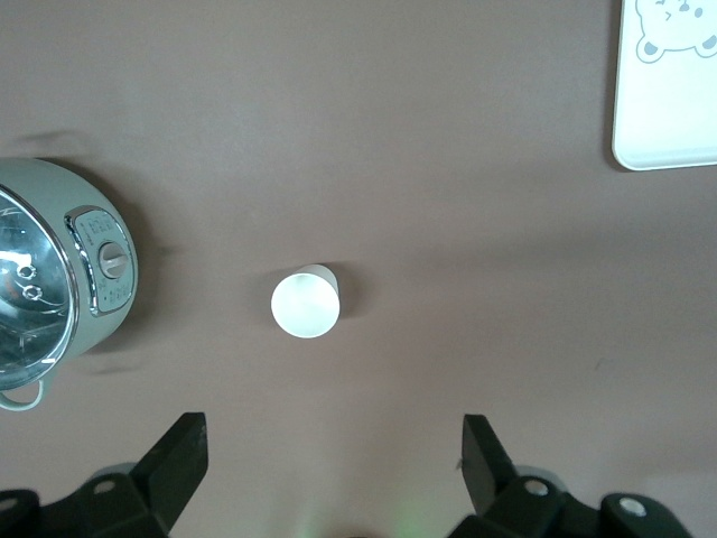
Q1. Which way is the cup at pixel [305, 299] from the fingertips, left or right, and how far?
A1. left: 52 millimetres

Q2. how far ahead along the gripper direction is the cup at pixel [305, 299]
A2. about 314 millimetres

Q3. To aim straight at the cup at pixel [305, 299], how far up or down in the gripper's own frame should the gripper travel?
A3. up: 6 millimetres

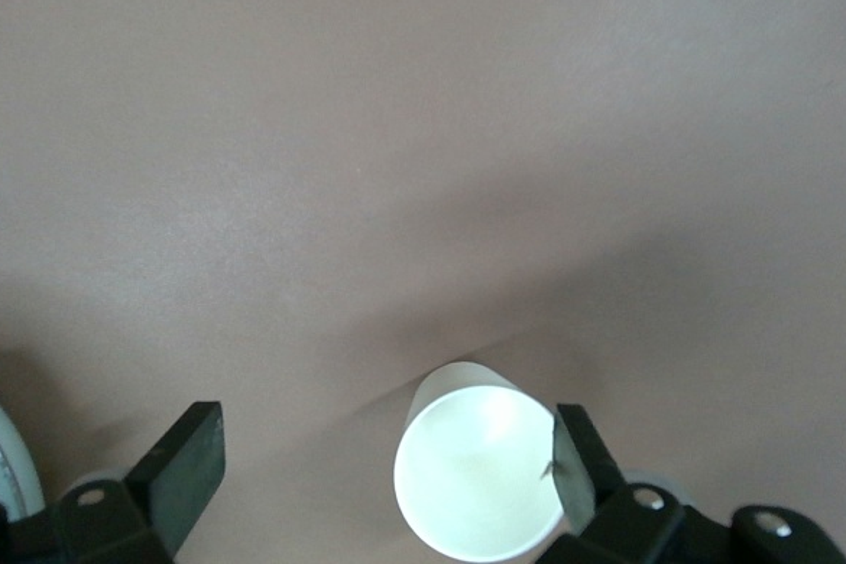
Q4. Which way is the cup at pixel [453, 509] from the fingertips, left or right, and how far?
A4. right: 24 millimetres

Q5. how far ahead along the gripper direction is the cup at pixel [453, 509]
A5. about 86 millimetres

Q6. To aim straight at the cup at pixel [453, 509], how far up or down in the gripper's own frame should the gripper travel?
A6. down: 77 millimetres

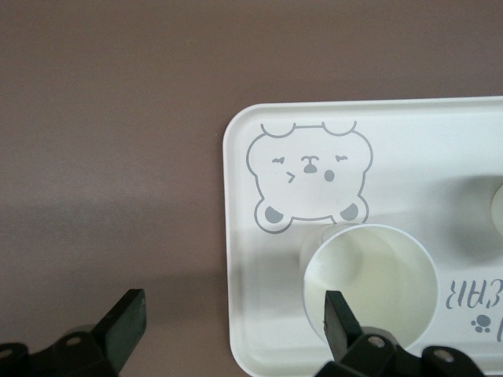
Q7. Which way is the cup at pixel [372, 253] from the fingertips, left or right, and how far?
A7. right: 107 millimetres

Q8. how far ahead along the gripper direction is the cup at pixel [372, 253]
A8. about 85 millimetres

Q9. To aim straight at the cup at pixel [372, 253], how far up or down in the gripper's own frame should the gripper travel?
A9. up: 5 millimetres

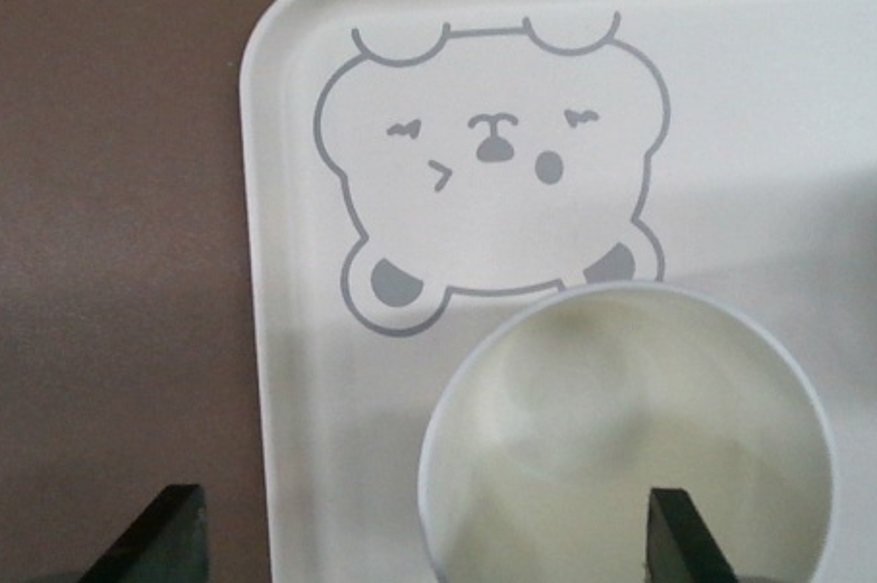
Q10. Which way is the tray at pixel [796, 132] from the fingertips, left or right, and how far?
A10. right: 105 millimetres

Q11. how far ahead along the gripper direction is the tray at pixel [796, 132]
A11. about 64 millimetres

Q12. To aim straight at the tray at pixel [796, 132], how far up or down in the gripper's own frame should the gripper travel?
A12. up: 91 millimetres

